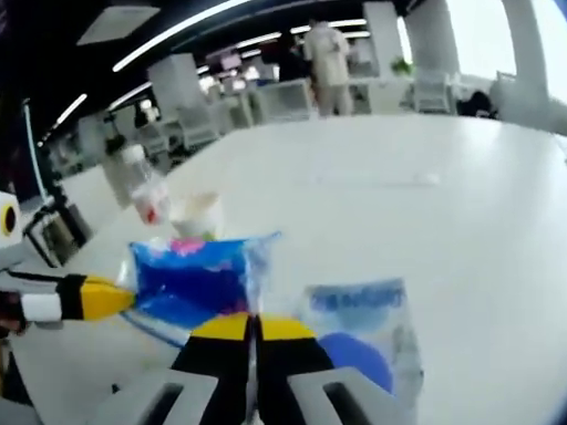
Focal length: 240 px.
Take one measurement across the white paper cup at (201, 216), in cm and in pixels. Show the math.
Actual span ~ 7.4 cm
Opposite edges: (169, 216), (223, 216)
Span in pixels = 223 - 169 = 54 px
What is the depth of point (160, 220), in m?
0.327
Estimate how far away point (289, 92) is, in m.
2.025
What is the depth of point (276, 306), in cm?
23.2
